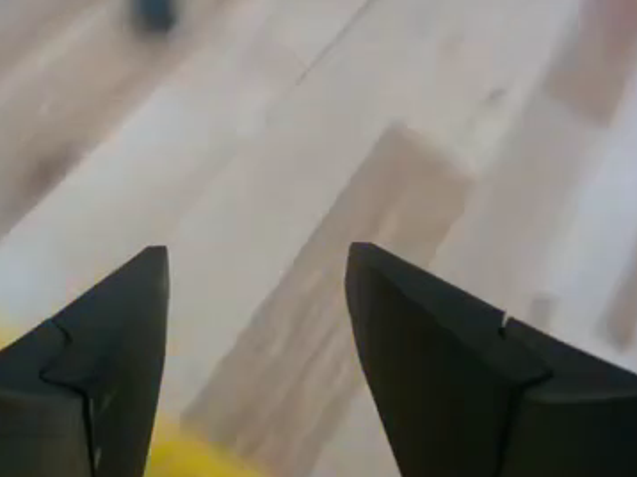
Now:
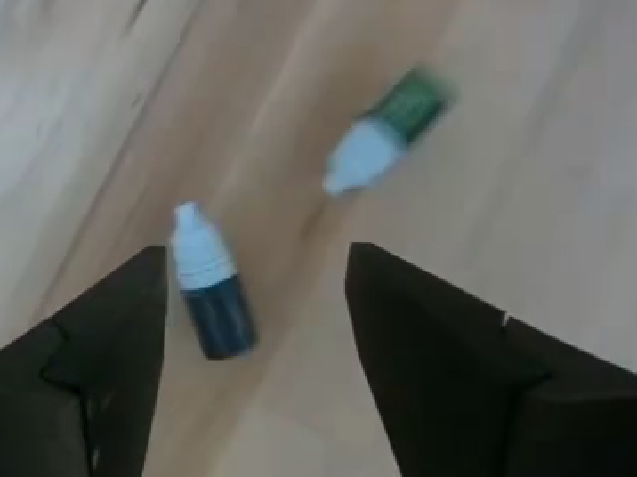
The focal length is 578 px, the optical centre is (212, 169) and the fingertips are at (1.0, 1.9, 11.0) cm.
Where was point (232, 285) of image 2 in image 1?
out of view
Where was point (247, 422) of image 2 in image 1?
[159, 99]
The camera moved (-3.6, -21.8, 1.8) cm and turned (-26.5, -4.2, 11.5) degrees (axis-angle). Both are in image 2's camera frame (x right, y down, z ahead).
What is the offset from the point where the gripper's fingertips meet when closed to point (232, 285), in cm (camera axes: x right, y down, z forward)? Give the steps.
In image 1: out of view, so can't triangulate
Depth ≈ 18.4 cm
Right of the camera = (x - centre x) × depth / focal length = (232 - 212) × 18.4 / 578 = 0.6 cm
Down from the camera = (y - centre y) × depth / focal length = (285 - 169) × 18.4 / 578 = 3.7 cm
Offset = (right, down, depth) - fingertips = (0.6, 3.7, 18.4) - (1.0, 1.9, 11.0) = (-0.4, 1.8, 7.4) cm
Would closing now pinch that exact spot? no
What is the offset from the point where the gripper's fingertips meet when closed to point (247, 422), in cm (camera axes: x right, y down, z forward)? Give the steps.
In image 1: (159, 99)
Lens distortion: small
Corrected for the turn = (159, 99) rotated by (26.5, 4.2, -11.5) degrees = (151, -198)
Disparity in y = -198 - 422 = -620 px
Pixels from centre = -198 - 169 = -367 px
Depth = (focal length × move down - pixels from centre × move ahead) / disparity = (578 × (-21.8) - (-367) × 1.8) / (-620) = (-12600.4 - (-660.6)) / (-620) = -11939.8 / (-620) = 19.3 cm
Right of the camera = (x - centre x) × depth / focal length = (247 - 212) × 19.3 / 578 = 1.2 cm
Down from the camera = (y - centre y) × depth / focal length = (422 - 169) × 19.3 / 578 = 8.4 cm
Offset = (right, down, depth) - fingertips = (1.2, 8.4, 19.3) - (1.0, 1.9, 11.0) = (0.2, 6.5, 8.3) cm
Would closing now pinch that exact spot? no
